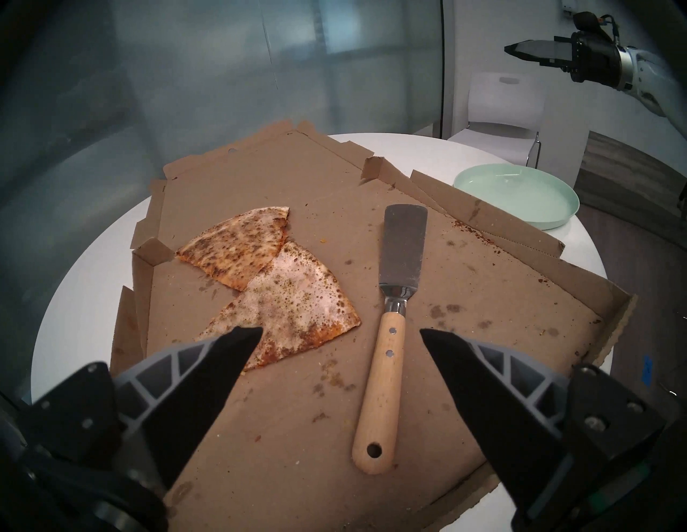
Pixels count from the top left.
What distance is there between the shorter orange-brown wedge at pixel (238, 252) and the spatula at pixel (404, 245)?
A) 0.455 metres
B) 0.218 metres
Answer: B)
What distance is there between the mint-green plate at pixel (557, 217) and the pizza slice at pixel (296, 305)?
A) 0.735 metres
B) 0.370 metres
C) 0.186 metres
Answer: B)
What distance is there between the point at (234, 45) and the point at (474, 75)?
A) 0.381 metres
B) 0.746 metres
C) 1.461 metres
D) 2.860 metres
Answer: C)
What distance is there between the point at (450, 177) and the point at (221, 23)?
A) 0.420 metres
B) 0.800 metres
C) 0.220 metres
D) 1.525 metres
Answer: B)
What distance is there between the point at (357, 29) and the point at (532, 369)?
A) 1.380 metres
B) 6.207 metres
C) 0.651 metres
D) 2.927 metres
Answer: A)
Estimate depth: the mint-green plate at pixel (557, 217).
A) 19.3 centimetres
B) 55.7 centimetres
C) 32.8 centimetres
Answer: C)
